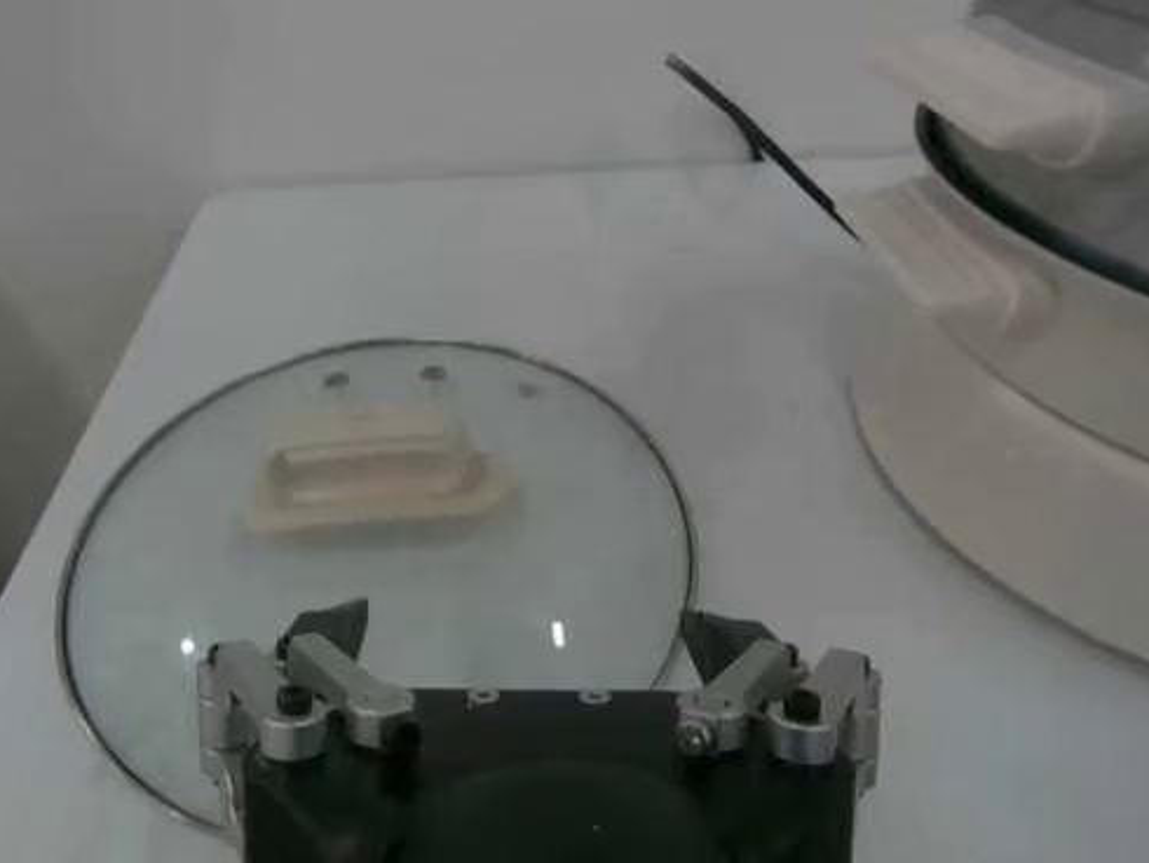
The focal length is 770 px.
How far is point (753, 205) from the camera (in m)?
0.585
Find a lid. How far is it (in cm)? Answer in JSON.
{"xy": [420, 477], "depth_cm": 33.3}
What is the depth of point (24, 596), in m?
0.345
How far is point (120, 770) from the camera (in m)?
0.281
